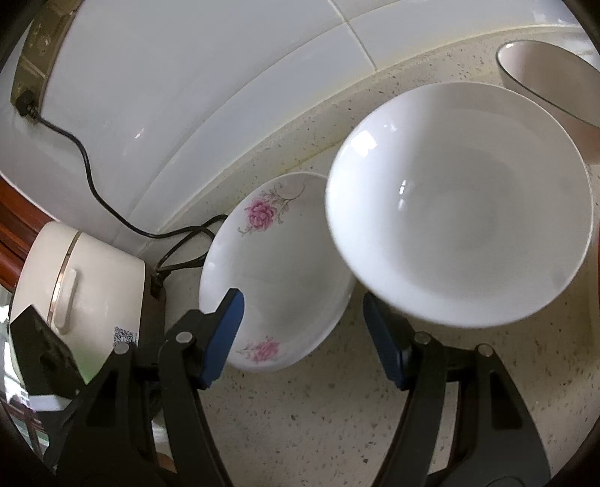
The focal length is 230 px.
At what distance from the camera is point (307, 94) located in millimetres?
190

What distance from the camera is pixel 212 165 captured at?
9.34 inches

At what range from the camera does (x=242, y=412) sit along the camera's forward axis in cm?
12.7

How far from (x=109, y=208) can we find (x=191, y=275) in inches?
6.25

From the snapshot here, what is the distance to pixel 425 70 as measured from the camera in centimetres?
15.3

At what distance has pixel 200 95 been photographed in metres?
0.175

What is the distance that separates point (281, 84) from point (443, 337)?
0.751ft

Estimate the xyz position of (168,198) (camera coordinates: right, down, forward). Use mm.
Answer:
(-177, -53, 260)

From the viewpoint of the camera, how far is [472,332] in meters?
0.081

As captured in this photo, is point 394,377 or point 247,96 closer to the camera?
point 394,377

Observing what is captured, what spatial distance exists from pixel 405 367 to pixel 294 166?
8.19 inches

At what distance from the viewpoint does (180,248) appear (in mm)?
292

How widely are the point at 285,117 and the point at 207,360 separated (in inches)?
8.48

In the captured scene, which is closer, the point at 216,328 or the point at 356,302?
the point at 216,328

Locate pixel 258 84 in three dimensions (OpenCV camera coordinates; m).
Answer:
(-0.044, -0.144, 0.177)

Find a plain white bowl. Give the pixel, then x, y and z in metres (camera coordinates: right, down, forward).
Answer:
(461, 224), at (0.086, -0.008, 0.107)

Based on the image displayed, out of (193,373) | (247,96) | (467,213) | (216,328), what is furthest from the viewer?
(247,96)

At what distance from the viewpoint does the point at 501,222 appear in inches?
3.65

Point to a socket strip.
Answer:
(26,82)
